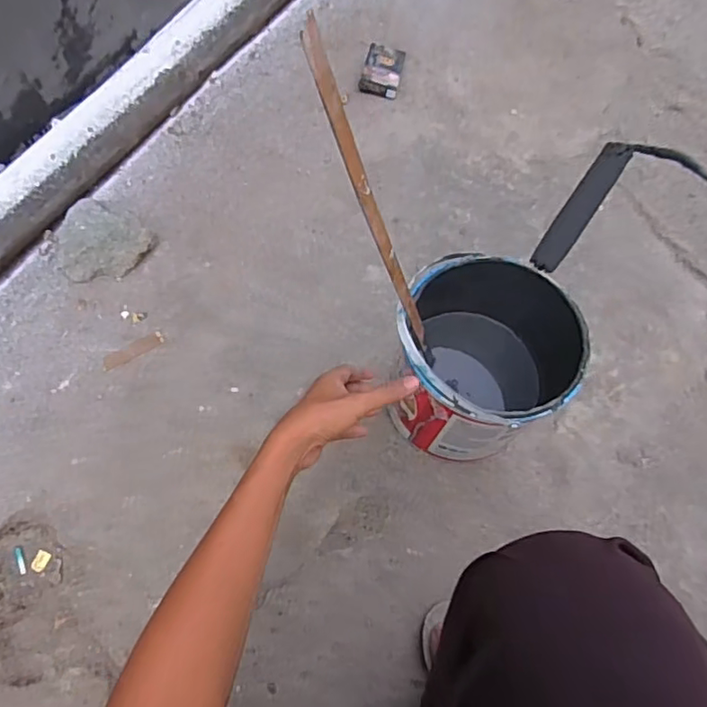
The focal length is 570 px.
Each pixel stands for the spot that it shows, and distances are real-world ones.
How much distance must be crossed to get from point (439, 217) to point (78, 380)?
1.853 ft

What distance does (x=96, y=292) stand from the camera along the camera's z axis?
0.779m

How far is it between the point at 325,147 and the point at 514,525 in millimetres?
627

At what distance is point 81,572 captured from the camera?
65.7cm

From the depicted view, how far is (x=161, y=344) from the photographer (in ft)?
2.501

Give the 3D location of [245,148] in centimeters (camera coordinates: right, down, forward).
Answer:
(-17.5, -32.5, 90.5)

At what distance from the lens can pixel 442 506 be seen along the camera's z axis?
70.3cm

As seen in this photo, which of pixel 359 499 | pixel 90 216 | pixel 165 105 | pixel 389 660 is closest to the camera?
pixel 389 660

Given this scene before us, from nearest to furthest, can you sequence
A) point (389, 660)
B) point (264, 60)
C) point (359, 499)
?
point (389, 660)
point (359, 499)
point (264, 60)

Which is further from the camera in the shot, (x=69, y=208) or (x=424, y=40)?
(x=424, y=40)

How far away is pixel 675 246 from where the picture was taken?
0.885m

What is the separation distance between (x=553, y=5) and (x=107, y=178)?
2.829 ft

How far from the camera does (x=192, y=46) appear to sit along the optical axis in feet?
2.892

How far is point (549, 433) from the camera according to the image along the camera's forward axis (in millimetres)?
756

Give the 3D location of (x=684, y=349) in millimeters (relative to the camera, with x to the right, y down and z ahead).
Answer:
(448, -5, 821)

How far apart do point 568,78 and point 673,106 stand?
0.567 feet

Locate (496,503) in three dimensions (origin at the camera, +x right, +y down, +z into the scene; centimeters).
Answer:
(17.2, 18.3, 71.0)

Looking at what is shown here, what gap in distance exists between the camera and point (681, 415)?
0.778m

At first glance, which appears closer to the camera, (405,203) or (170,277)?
(170,277)

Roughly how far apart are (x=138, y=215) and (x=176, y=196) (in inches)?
2.65

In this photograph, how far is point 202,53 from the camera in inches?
35.42

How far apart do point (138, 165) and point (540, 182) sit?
2.041ft

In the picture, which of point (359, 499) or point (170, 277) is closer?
point (359, 499)
